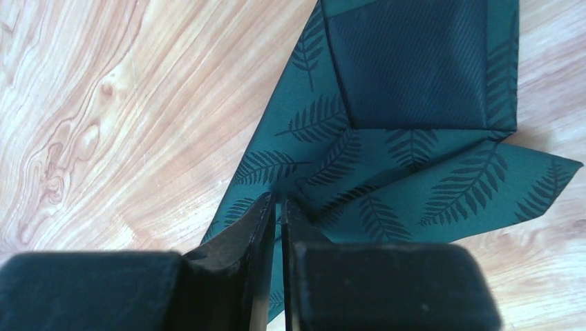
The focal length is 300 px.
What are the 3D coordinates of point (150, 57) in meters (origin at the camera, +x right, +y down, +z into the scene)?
(-0.071, -0.054, 0.150)

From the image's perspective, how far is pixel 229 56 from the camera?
0.432 feet

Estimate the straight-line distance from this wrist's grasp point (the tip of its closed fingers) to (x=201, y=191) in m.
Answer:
0.054

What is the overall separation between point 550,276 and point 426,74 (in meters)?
0.094

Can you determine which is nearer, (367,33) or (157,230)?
(367,33)

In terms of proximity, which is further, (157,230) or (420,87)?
(157,230)

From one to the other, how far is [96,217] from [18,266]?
24.8cm

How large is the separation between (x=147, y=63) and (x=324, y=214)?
0.118 m

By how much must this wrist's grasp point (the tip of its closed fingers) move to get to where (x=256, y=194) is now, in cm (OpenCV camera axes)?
(-1.2, -0.2, 0.5)

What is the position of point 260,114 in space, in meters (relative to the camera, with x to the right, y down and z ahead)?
(-0.013, -0.023, 0.138)

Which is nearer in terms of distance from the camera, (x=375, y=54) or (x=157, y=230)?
(x=375, y=54)

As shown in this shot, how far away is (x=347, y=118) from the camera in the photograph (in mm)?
120

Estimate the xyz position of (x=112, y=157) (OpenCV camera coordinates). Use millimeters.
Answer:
(-119, -4, 198)

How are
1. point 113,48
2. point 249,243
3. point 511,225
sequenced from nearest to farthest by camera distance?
point 249,243 < point 511,225 < point 113,48

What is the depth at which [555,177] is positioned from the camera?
0.317ft

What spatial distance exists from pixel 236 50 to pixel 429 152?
90 mm

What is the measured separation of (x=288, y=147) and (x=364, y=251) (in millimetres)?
103

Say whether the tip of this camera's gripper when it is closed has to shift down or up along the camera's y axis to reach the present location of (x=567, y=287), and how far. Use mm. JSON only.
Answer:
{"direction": "down", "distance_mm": 30}

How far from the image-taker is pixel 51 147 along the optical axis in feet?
0.736

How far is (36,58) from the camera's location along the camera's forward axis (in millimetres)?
187

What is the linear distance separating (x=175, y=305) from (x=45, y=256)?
0.016 m

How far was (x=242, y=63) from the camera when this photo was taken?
13.1cm

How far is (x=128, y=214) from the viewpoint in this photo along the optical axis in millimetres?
219

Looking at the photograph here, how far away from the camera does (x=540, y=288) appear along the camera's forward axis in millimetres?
119

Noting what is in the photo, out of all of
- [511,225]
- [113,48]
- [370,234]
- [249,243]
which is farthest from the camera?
[113,48]

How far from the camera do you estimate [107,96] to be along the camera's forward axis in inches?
6.90

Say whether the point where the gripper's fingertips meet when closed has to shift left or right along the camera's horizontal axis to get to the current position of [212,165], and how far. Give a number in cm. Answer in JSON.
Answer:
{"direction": "left", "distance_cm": 3.7}
